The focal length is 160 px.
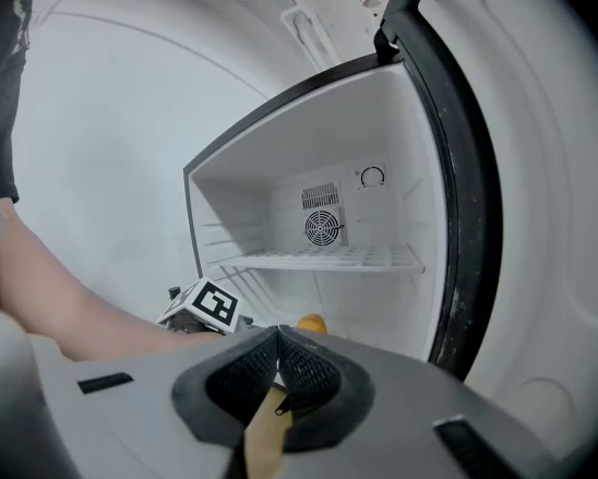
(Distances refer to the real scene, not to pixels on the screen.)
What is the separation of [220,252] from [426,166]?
0.349 m

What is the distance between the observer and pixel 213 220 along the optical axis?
307 millimetres

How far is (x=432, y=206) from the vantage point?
11.7 centimetres

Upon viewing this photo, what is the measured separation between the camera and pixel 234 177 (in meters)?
0.313

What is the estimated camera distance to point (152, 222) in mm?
410

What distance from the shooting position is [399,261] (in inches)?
7.08

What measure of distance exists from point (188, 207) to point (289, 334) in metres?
0.302

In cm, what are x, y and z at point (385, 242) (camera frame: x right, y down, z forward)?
(16.6, 0.6, 30.0)

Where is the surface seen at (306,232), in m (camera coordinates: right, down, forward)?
(0.016, -0.015, 0.375)

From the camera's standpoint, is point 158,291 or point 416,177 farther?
point 158,291

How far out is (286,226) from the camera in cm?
40.5

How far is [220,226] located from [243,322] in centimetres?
21.5

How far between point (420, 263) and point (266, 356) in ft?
0.561

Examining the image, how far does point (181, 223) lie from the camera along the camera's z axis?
504 mm

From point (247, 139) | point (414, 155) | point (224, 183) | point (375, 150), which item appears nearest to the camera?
point (414, 155)

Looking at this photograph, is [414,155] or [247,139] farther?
[247,139]

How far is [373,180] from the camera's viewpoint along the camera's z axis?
294 mm

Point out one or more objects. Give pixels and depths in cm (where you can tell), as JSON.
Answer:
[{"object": "white wire shelf", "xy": [314, 260]}, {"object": "food", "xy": [310, 322], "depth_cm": 30.3}]
